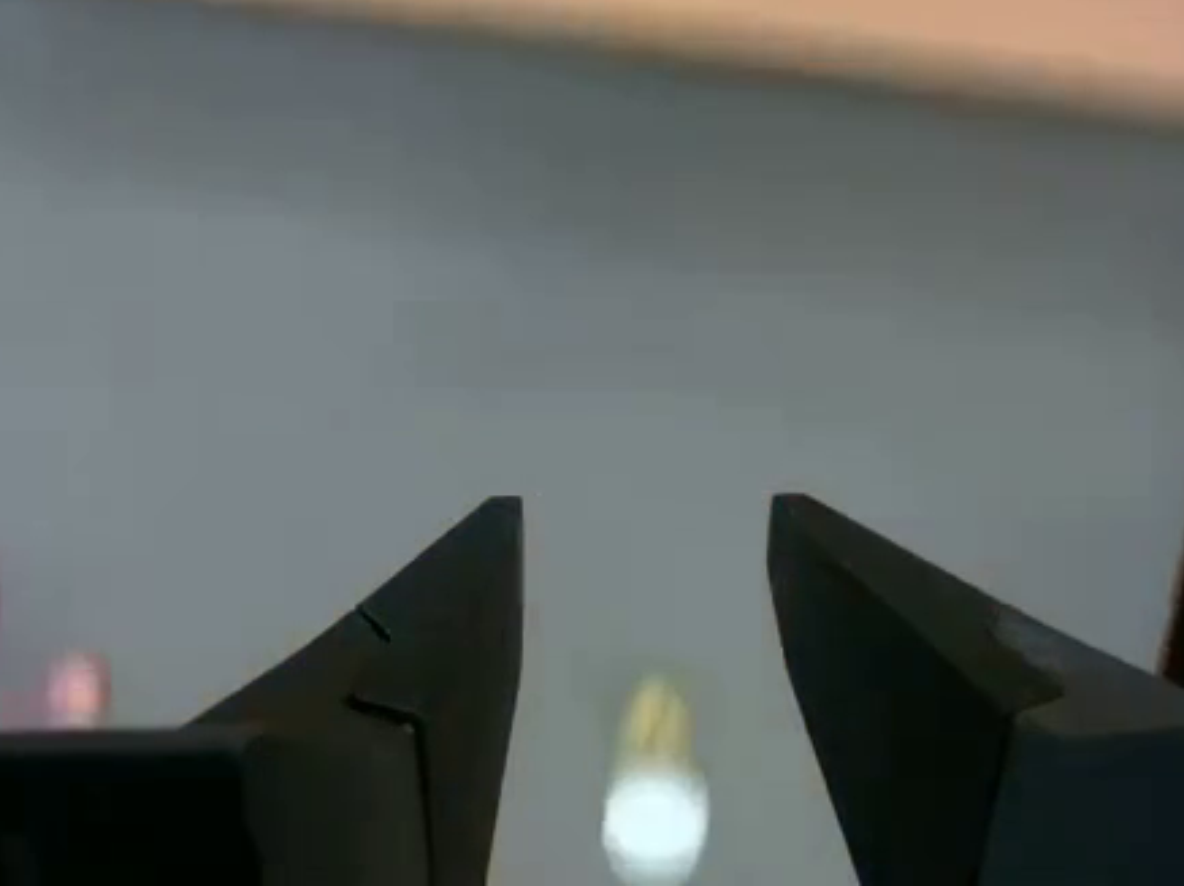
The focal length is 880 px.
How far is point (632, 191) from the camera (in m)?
0.263
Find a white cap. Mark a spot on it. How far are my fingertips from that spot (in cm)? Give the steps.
Where the fingertips would meet: at (667, 541), depth ≈ 10.9 cm
White cap: at (657, 795), depth ≈ 22.4 cm
Ahead = object depth - fingertip depth = 22.4 - 10.9 = 11.5 cm
Right of the fingertips ≈ 0.9 cm
Down from the fingertips ≈ 8.5 cm
Total distance = √(ahead² + right² + down²) = √(11.5² + 0.9² + 8.5²) = 14.3 cm
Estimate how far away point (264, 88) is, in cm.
26.8
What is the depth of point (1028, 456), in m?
0.264
